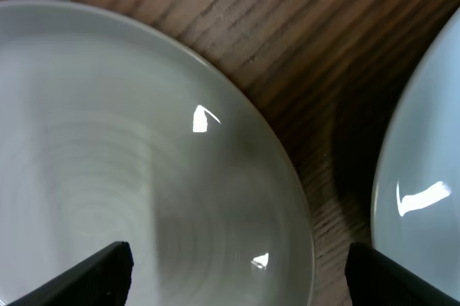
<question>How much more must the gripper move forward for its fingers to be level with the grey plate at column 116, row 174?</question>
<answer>That'd be 3.2 centimeters.</answer>
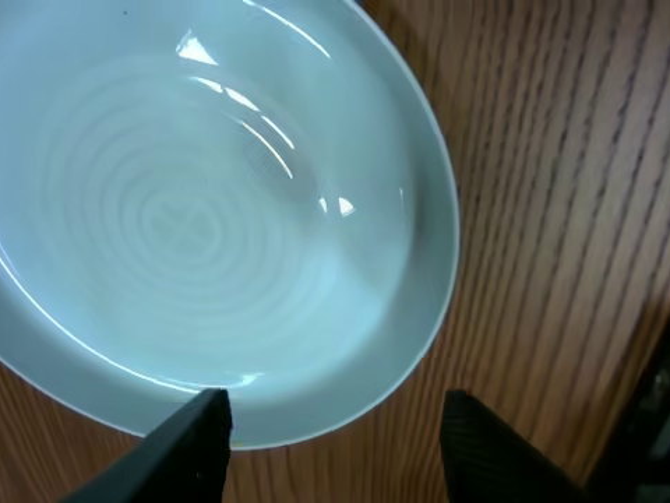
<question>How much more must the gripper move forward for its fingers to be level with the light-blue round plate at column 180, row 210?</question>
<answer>That'd be 7.6 centimeters.</answer>
